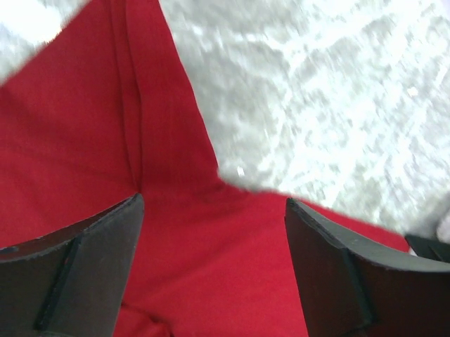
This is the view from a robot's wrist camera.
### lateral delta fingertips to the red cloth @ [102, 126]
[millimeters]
87 left

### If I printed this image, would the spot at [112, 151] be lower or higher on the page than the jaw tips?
higher

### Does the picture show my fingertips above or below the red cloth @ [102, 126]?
below

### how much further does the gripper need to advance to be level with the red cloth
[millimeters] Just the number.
74

